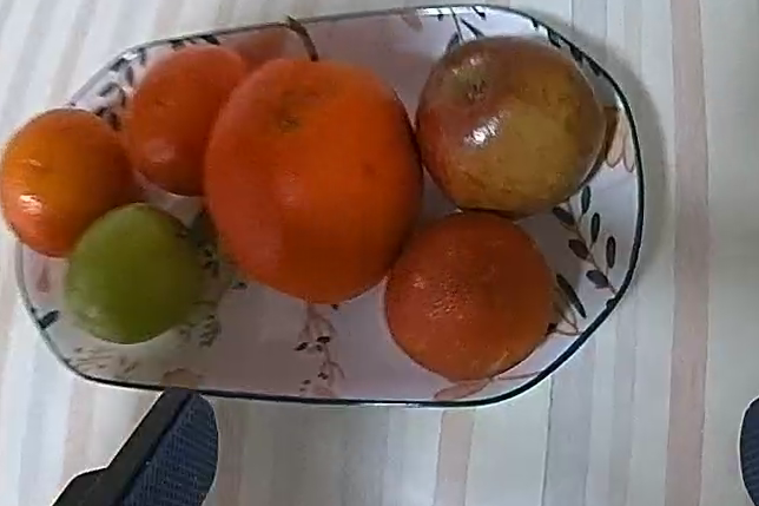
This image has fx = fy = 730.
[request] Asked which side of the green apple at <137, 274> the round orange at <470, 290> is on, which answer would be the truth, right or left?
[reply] right
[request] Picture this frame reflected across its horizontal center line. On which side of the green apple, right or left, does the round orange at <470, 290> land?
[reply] right
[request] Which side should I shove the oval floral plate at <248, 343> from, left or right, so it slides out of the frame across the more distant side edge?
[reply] left
